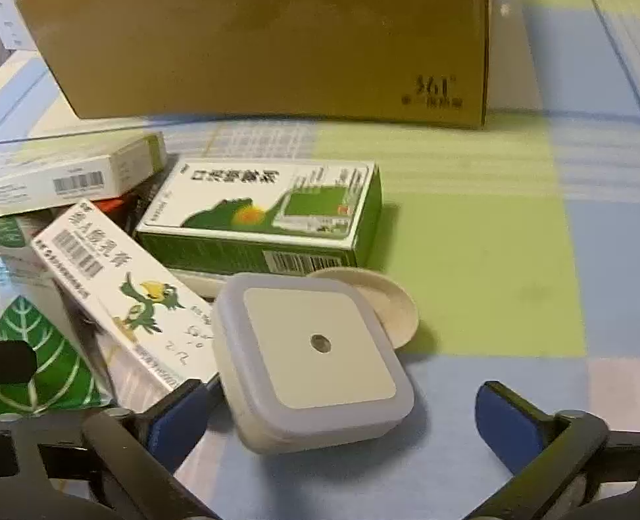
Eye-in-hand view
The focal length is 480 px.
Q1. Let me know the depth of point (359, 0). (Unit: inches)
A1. The camera sees point (359, 0) at a depth of 9.3 inches.

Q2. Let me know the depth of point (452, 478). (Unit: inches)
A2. The camera sees point (452, 478) at a depth of 6.6 inches.

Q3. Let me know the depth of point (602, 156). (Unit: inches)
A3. The camera sees point (602, 156) at a depth of 10.1 inches.

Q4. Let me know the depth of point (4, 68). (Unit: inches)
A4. The camera sees point (4, 68) at a depth of 21.0 inches.

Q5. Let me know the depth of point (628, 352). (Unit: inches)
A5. The camera sees point (628, 352) at a depth of 7.2 inches.

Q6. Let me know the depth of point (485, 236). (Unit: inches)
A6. The camera sees point (485, 236) at a depth of 9.3 inches.

